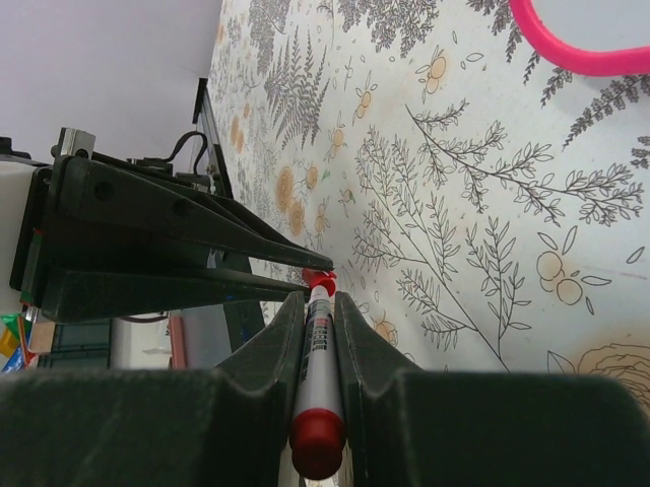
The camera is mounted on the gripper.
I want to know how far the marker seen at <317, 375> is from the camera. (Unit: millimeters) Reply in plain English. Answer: The camera sees the marker seen at <317, 375> at a depth of 88 mm.
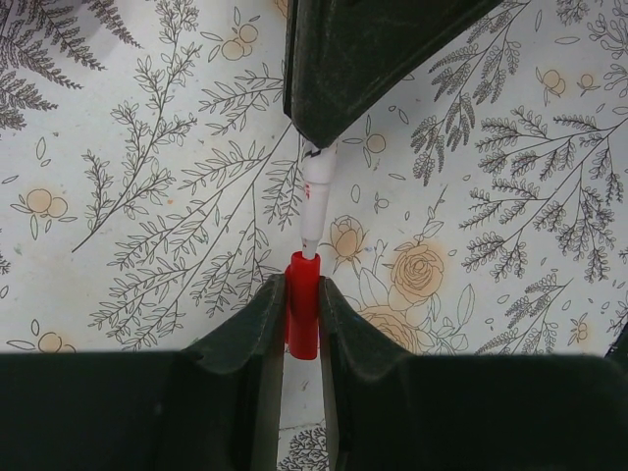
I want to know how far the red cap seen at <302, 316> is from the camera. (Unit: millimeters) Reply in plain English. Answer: The camera sees the red cap seen at <302, 316> at a depth of 142 mm.
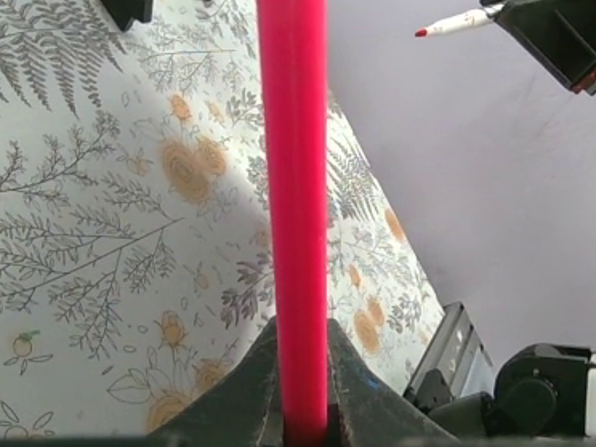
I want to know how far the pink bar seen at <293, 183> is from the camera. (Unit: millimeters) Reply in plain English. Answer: The camera sees the pink bar seen at <293, 183> at a depth of 69 mm.
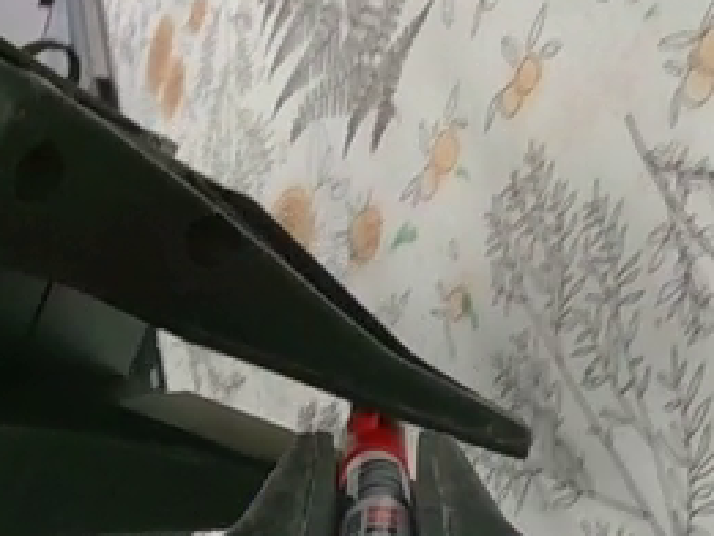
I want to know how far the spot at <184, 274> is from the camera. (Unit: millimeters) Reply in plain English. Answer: The camera sees the spot at <184, 274> at a depth of 154 mm.
